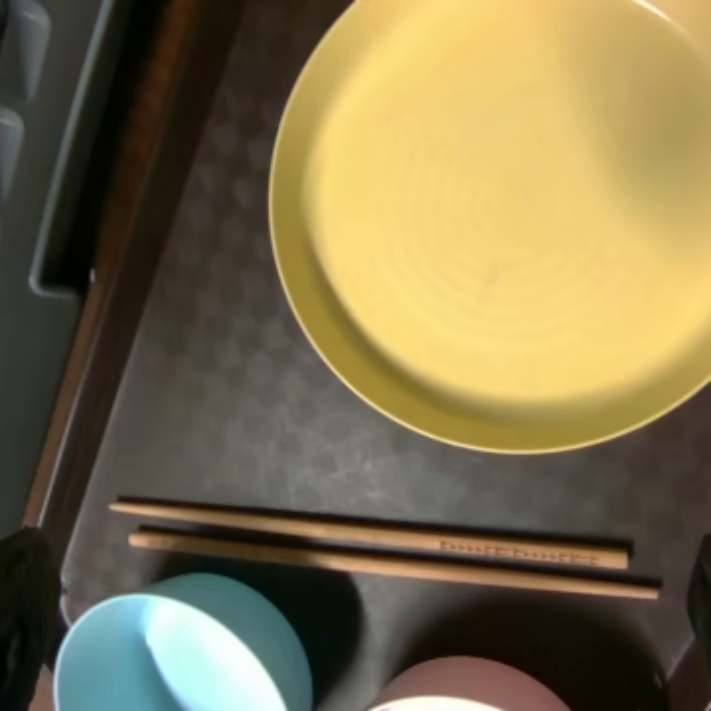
**Question:** State the distance between the gripper fingertips and the light-blue bowl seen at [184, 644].
Options: 18.5 cm | 26.6 cm
**Answer:** 26.6 cm

**Question:** lateral offset of the chopstick seen at [289, 524] from the end effector's fingertips.
Options: right by 3.6 cm | left by 3.6 cm
**Answer:** left by 3.6 cm

**Question:** Would the gripper have to move left or right to meet the yellow plate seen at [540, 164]?
Options: right | left
**Answer:** right

**Question:** Would a 8 cm advance of the TCP along its approach vector fall short of the yellow plate?
Options: No | Yes
**Answer:** Yes

